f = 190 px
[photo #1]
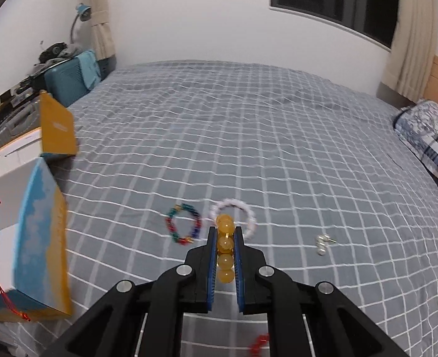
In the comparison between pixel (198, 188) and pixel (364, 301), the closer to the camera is pixel (364, 301).
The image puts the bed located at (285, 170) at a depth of 39 centimetres.
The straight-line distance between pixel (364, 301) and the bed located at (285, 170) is 30 centimetres.
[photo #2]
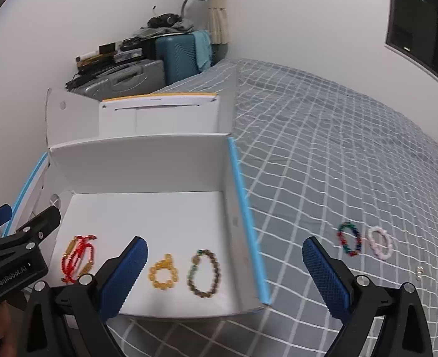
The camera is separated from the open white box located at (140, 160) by 29 centimetres.
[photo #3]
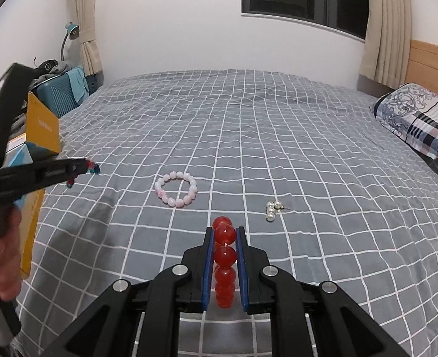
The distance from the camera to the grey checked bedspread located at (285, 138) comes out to 47 centimetres.
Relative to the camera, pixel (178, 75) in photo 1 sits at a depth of 84 centimetres.
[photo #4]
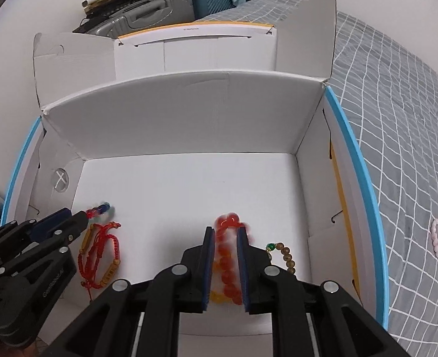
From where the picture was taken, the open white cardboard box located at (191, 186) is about 23 centimetres away.
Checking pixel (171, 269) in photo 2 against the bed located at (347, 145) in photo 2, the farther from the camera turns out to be the bed located at (347, 145) in photo 2.
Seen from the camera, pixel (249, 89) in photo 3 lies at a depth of 81 centimetres.
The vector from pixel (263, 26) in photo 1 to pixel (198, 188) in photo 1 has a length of 99 centimetres.
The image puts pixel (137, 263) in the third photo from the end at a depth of 9 centimetres.
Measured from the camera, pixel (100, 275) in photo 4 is 18 centimetres away.
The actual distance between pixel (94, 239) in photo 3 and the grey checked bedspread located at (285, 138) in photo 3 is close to 47 centimetres.
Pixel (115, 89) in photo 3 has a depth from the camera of 94 centimetres.
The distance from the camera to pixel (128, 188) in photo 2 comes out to 33 centimetres.
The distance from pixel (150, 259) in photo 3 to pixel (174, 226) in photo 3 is 6 centimetres.
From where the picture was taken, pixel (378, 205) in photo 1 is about 31 centimetres away.
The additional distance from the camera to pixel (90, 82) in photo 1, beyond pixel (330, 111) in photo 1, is 15 centimetres.
